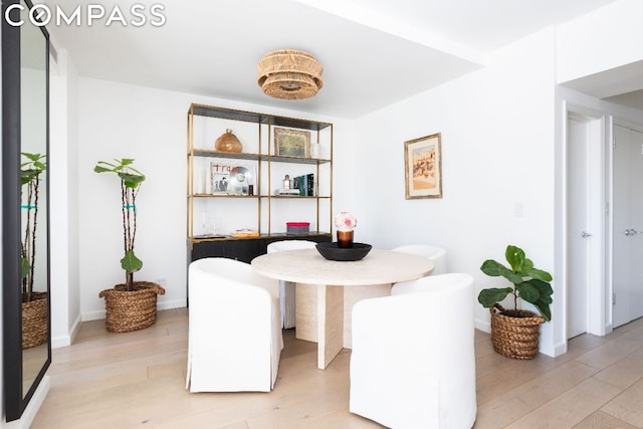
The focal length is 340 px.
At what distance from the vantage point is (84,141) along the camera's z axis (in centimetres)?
329

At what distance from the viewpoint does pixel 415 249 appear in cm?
315

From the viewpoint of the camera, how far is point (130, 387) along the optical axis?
2.07 metres

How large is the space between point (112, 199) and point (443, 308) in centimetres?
328

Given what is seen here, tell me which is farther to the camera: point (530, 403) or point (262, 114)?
point (262, 114)

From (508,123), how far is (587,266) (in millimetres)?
1493

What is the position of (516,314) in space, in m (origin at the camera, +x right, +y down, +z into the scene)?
(1.52, 0.78, 2.66)

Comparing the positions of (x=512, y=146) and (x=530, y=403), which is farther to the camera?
(x=512, y=146)

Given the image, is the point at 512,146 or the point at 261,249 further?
the point at 261,249

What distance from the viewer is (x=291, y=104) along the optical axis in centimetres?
418

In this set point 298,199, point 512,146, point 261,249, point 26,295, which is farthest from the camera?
point 298,199

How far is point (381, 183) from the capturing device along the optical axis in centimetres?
429

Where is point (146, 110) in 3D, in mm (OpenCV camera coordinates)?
(-1816, -1082, 3537)

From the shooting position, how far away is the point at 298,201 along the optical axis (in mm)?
4383

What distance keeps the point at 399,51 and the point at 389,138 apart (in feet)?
4.83

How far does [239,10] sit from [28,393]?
7.95 ft

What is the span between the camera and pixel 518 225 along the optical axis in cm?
279

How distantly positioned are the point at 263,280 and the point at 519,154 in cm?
226

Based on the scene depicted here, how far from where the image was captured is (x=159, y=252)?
3.61 meters

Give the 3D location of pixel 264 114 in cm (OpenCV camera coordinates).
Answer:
(-64, -113, 385)

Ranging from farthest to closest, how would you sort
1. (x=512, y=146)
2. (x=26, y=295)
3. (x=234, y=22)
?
(x=512, y=146), (x=234, y=22), (x=26, y=295)

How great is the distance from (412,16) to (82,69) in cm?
291

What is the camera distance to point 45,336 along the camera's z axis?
198 cm
